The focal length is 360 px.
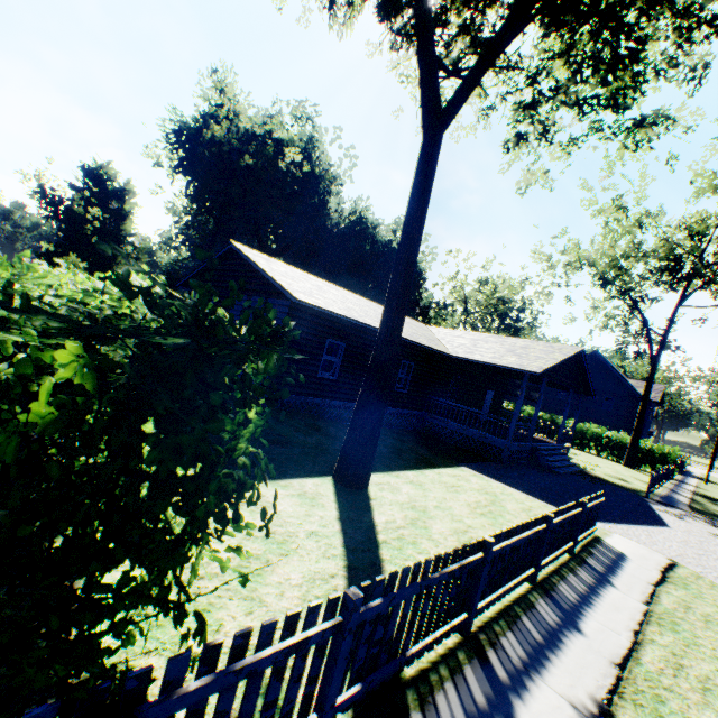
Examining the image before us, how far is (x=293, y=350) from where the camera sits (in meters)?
2.51

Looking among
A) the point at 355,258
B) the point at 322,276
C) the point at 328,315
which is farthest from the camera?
the point at 322,276

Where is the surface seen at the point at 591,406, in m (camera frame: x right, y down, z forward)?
(28.33, 5.80, 43.69)

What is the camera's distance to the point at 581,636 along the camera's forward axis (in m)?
5.12

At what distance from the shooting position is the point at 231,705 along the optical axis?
2.29 meters

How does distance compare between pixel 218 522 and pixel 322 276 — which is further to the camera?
pixel 322 276

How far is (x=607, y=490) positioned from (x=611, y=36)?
56.6ft

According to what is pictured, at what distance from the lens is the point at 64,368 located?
1.65 m

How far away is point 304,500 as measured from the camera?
7383mm

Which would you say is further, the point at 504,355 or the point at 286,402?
the point at 504,355

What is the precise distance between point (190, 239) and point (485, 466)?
246 feet

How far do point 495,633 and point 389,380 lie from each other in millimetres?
5343

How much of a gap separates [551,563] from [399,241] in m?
8.04

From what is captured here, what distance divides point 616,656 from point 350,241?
51100 mm

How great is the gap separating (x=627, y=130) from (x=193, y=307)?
533 inches

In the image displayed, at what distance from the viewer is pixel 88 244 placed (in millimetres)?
59531

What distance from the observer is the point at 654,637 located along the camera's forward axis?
5.55 m

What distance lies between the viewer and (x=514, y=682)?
3.98 metres

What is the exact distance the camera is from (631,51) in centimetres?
753

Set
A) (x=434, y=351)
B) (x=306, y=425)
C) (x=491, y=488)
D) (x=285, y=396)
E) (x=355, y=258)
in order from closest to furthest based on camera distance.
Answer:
(x=285, y=396) < (x=491, y=488) < (x=306, y=425) < (x=434, y=351) < (x=355, y=258)

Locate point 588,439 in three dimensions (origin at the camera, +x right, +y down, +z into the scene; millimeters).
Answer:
(21209, 7415, 33188)

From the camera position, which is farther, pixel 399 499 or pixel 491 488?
pixel 491 488

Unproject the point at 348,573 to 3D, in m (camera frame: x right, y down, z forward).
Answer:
(-0.16, 3.18, 5.32)
